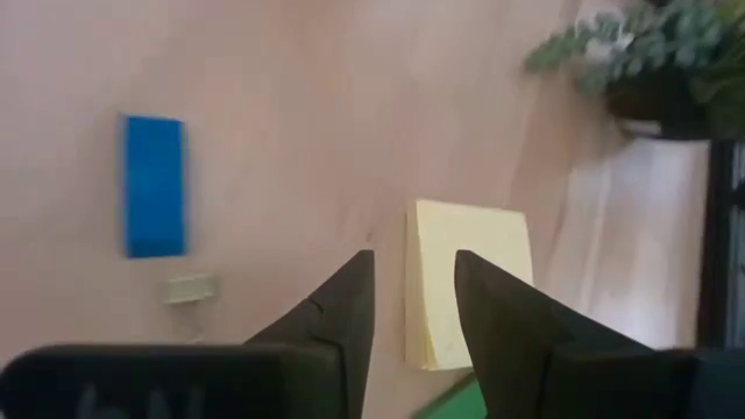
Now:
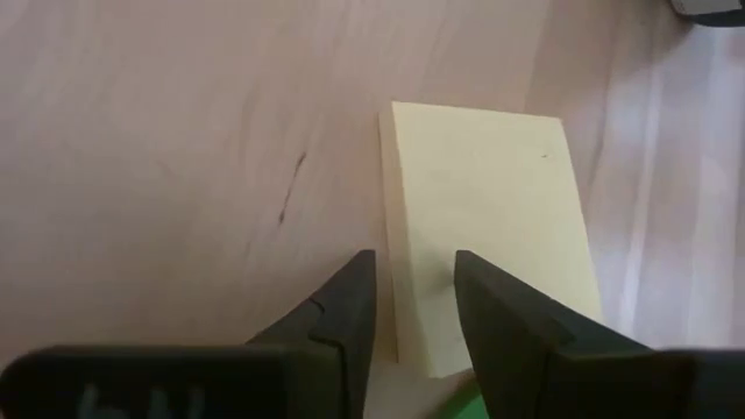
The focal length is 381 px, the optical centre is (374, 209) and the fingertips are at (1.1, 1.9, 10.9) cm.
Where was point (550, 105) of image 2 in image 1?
[524, 196]
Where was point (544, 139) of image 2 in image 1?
[510, 227]
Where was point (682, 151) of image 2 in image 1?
[625, 226]
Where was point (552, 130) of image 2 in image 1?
[516, 221]
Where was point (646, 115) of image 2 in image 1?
[597, 198]
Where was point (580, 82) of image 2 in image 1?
[547, 177]
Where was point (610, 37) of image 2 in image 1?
[572, 145]
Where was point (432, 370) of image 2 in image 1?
[434, 364]
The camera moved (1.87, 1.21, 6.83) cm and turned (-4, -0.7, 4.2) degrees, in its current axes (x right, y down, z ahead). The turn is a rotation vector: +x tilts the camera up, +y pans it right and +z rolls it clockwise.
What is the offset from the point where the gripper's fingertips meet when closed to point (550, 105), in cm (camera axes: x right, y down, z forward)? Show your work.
Same point in image 1: (524, 196)
Lens distortion: small
Corrected for the turn = (524, 196) rotated by (4, 0.7, -4.2) degrees = (528, 158)
Disparity in y = 158 − 105 = 53 px
Pixels from centre = 158 − 209 = -51 px
Depth = (focal length × move down − pixels from centre × move ahead) / disparity = (381 × 1.21 − (-51) × 6.83) / 53 = (461.01 − (-348.33)) / 53 = 809.34 / 53 = 15.3 cm
Right of the camera = (x − centre x) × depth / focal length = (550 − 374) × 15.3 / 381 = 7.1 cm
Down from the camera = (y − centre y) × depth / focal length = (105 − 209) × 15.3 / 381 = -4.2 cm
From the fingertips = (right, down, depth) − fingertips = (7.1, -4.2, 15.3) − (1.1, 1.9, 10.9) = (6.0, -6.1, 4.4) cm
Between the fingers? no
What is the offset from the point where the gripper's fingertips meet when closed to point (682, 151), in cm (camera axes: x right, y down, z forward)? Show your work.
Same point in image 1: (625, 226)
Lens distortion: small
Corrected for the turn = (625, 226) rotated by (4, 0.7, -4.2) degrees = (632, 181)
Disparity in x = 632 − 682 = -50 px
Pixels from centre = 632 − 374 = 258 px
Depth = (focal length × move right − pixels from centre × move ahead) / disparity = (381 × 1.87 − 258 × 6.83) / (-50) = (712.47 − 1762.14) / (-50) = -1049.67 / (-50) = 21.0 cm
Right of the camera ≈ 17.3 cm
Down from the camera ≈ -3.2 cm
From the fingertips = (right, down, depth) − fingertips = (17.3, -3.2, 21.0) − (1.1, 1.9, 10.9) = (16.2, -5.1, 10.1) cm
Between the fingers? no
